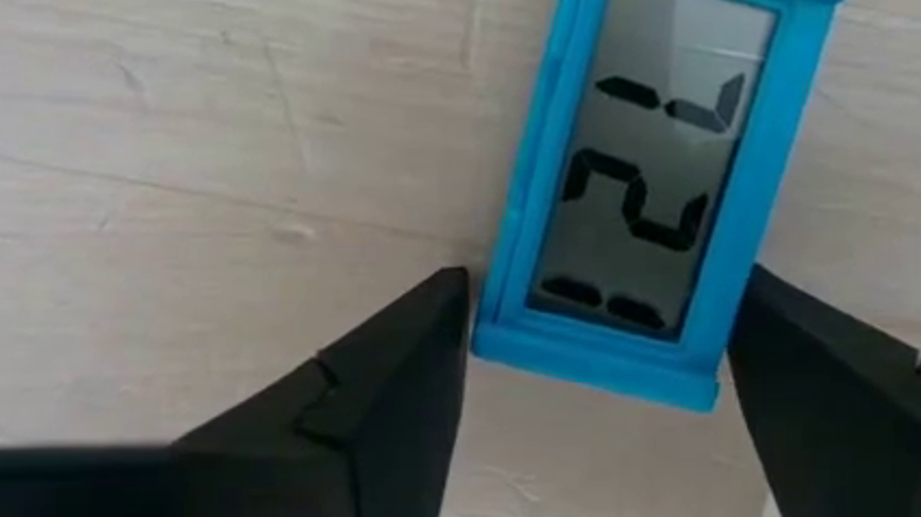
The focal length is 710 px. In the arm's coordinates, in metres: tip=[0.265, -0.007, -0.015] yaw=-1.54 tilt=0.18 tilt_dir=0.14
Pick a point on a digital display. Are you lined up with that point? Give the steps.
Digital display: pixel (683, 40)
Spot straight below the gripper: (604, 298)
Error right in the picture ≈ 0.008 m
Error up in the picture ≈ 0.040 m
Picture right, in the arm's axes = (cos(yaw), sin(yaw)) = (cos(-1.54), sin(-1.54)) = (0.031, -1.000)
Picture up, in the arm's axes = (-sin(yaw), cos(yaw)) = (1.000, 0.031)
Move = error right * picture right + error up * picture up = 0.008 * (0.031, -1.000) + 0.040 * (1.000, 0.031) = (0.040, -0.007) m
New position = tip + move = (0.265, -0.007) + (0.040, -0.007) = (0.305, -0.014) m
Length of the move = sqrt(0.040^2 + (-0.007)^2) = 0.041 m
Lined up (within 0.02 m)? 0.041 >= 0.02, so no
